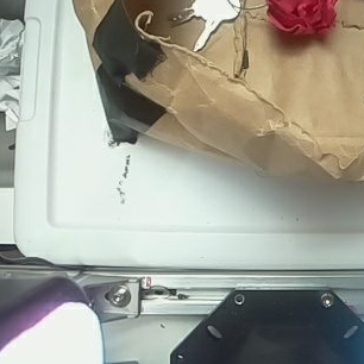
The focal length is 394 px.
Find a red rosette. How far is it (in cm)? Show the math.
Location: (301, 0)
Edges: (265, 0), (336, 0)
Apparent size = 336 - 265 = 71 px
Actual size: about 4.8 cm
Distance from the camera = focal length * actual size / apparent size = 394 * 4.8 / 71 = 26.6 cm
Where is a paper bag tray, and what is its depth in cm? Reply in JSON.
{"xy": [256, 128], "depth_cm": 17.1}
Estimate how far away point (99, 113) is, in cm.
29.6
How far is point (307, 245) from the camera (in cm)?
28.4
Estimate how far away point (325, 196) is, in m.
0.287
